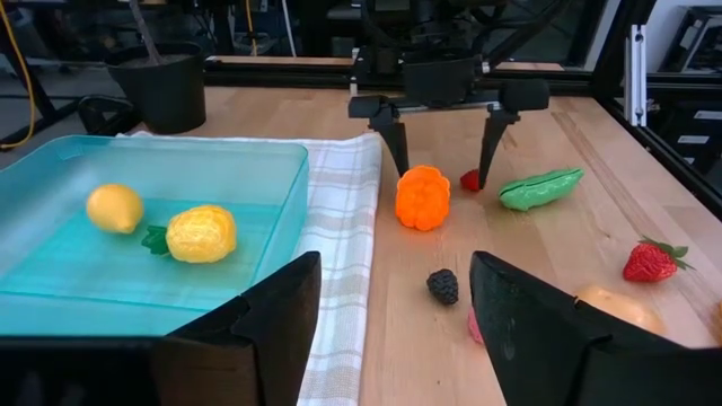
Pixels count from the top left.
How much should the end effector move right or left, up or down, and forward or back to get to the blackberry? Right: 4.8 cm, down: 9.2 cm and forward: 14.3 cm.
How far off is the yellow lemon seen at x=114, y=206 from whoever took this picture? 31.7 cm.
how far do the fingers have to go forward to get to the bumpy yellow fruit seen at x=201, y=229 16.4 cm.
